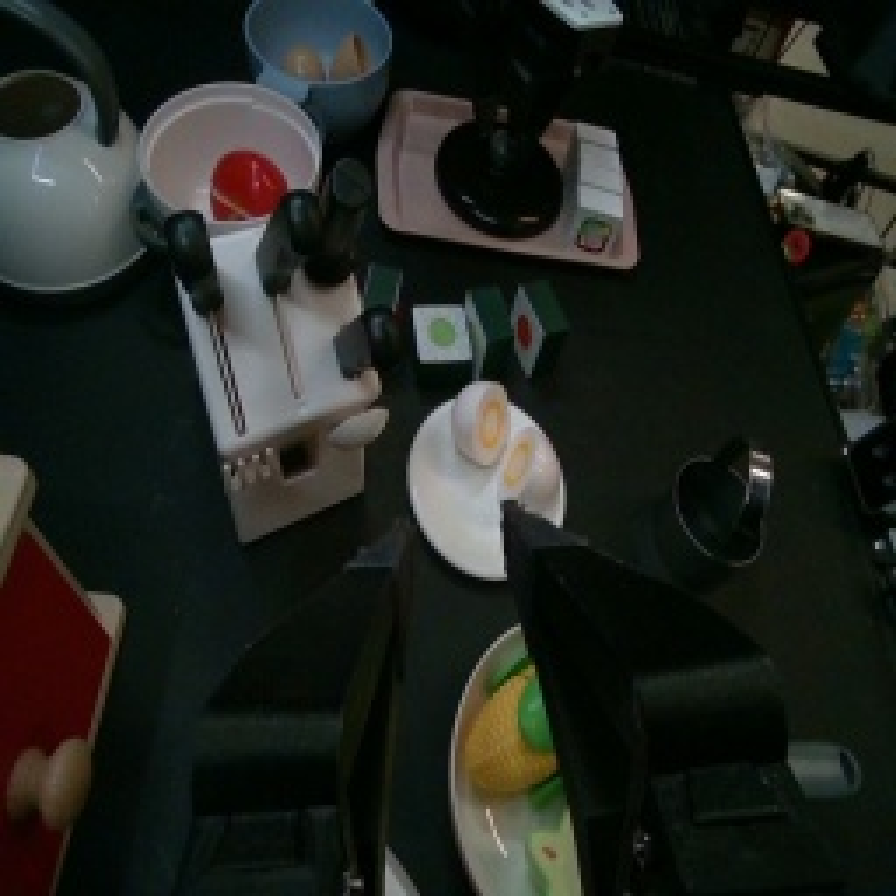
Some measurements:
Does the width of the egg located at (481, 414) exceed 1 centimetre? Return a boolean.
true
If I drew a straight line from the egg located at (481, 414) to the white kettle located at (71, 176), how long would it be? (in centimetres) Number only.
28.2
